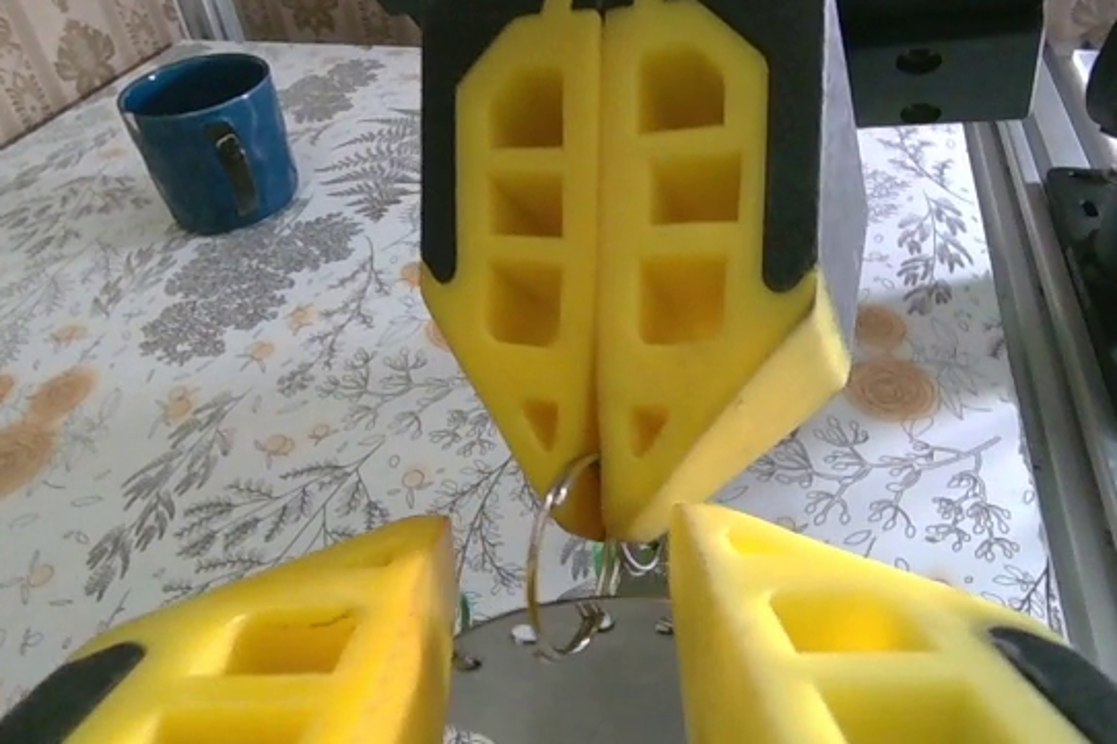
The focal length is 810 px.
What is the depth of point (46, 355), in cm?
42.1
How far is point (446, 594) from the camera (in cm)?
8.8
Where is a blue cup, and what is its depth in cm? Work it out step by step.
Location: (202, 118)
Edge pixels: (146, 165), (283, 119)
Apparent span = √((283 − 146)² + (165 − 119)²) = 145 px
Real span ≈ 8.3 cm
Depth = focal length × real span ÷ apparent span = 810 × 8.3 ÷ 145 = 46.4 cm
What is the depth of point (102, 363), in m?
0.41
